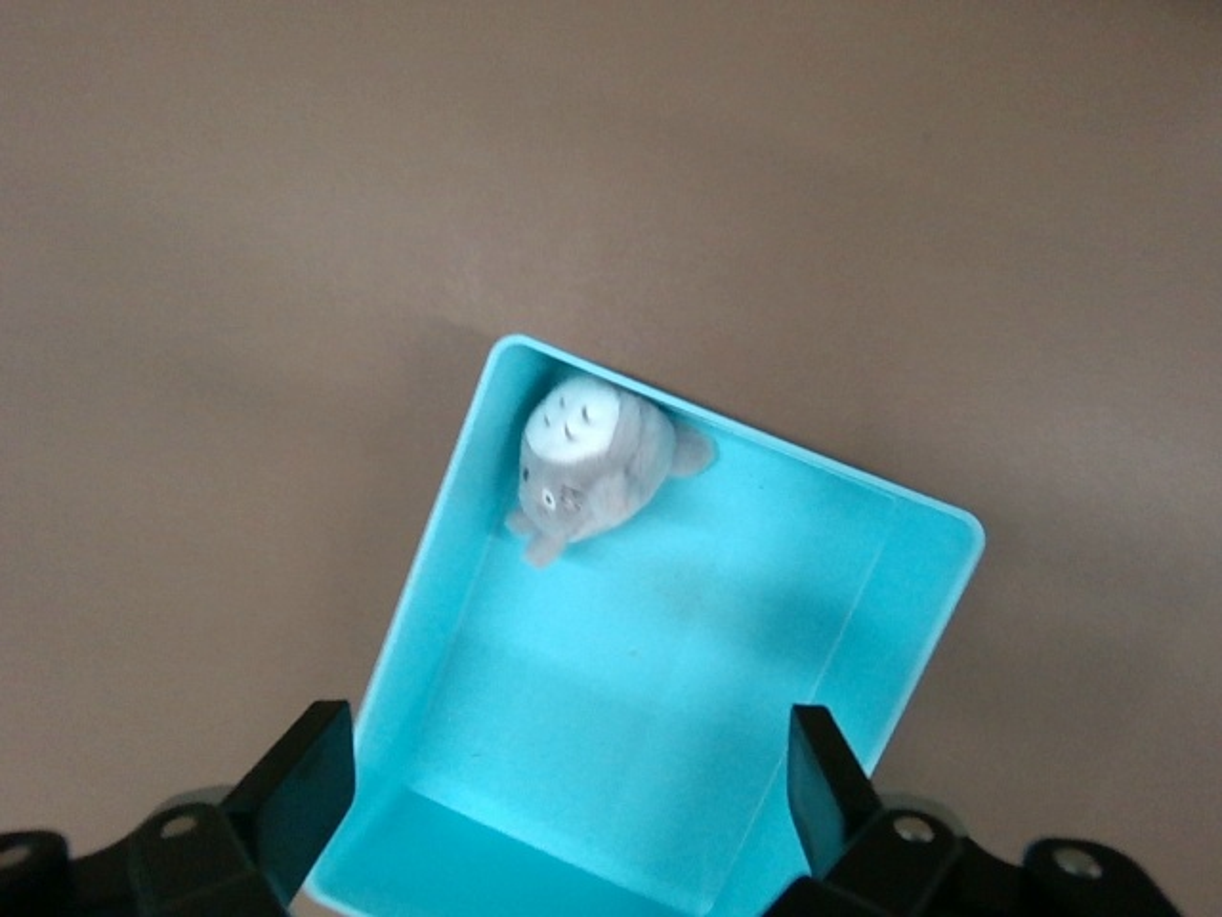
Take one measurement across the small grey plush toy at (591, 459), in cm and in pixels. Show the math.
Actual size ≈ 7.6 cm
Endpoints: (548, 395), (630, 517)
Size in the image = √((630 − 548)² + (517 − 395)²) = 147 px
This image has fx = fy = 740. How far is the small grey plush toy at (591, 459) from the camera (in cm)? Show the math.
Depth = focal length × actual size / size in the image = 740 × 7.6 / 147 = 38.3 cm
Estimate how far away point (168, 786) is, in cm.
51.4
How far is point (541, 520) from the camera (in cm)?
39.8
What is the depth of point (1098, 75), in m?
0.395
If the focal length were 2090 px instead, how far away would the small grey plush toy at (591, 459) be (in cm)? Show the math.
Depth = focal length × actual size / size in the image = 2090 × 7.6 / 147 = 108.1 cm
